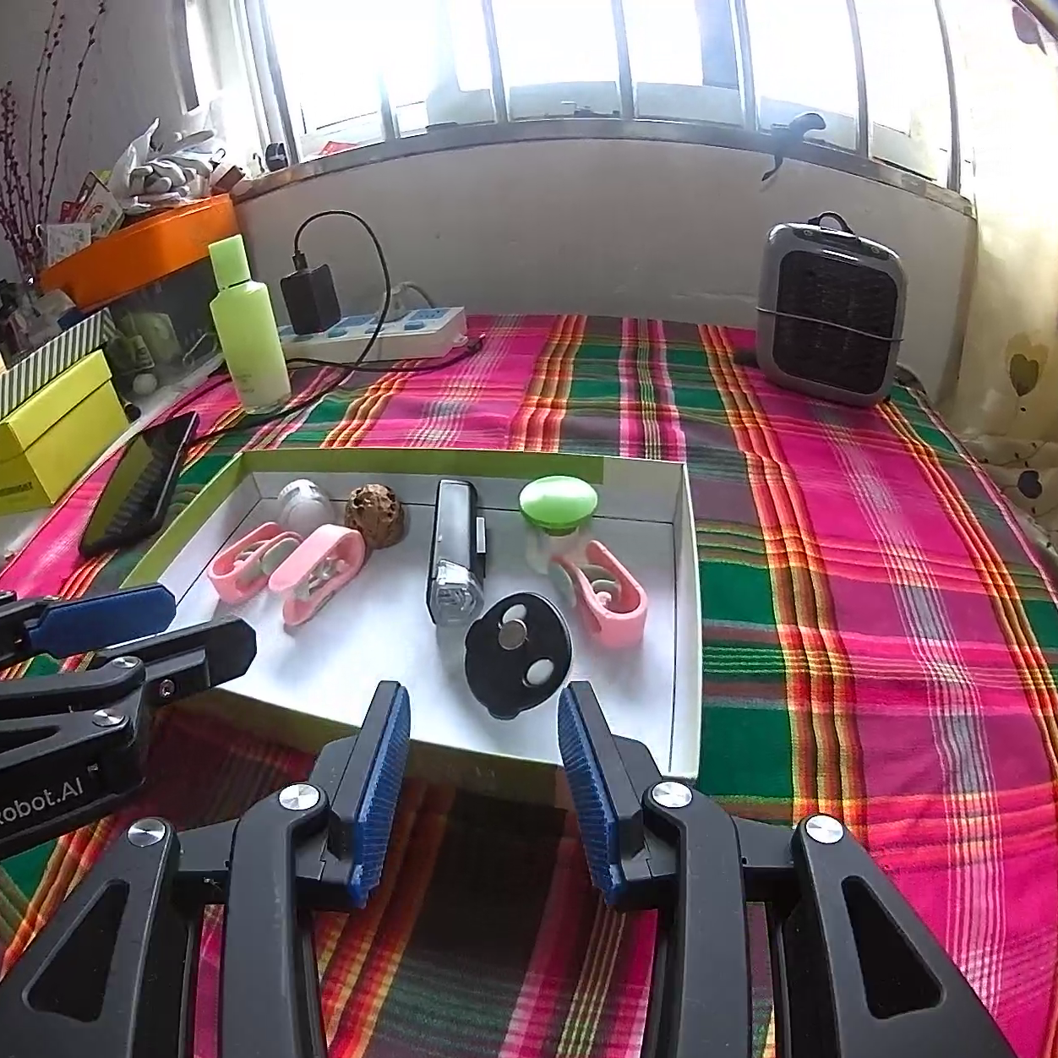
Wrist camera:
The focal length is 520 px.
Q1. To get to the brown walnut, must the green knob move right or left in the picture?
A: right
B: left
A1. B

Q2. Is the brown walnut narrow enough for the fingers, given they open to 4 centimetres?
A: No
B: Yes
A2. B

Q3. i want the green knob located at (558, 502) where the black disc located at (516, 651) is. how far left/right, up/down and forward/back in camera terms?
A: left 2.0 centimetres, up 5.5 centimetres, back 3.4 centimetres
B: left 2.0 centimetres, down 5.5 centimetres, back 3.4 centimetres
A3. B

